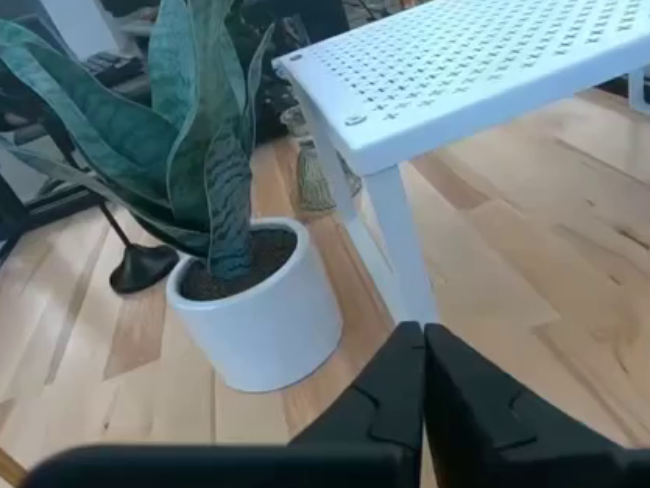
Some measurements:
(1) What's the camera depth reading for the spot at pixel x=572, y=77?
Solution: Maybe 0.203 metres.
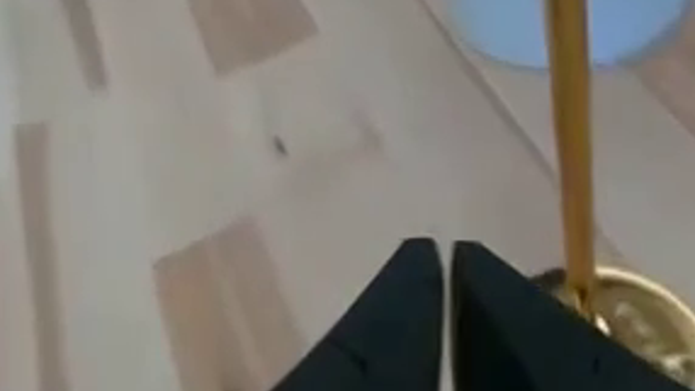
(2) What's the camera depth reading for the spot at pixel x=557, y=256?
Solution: Maybe 0.239 metres.
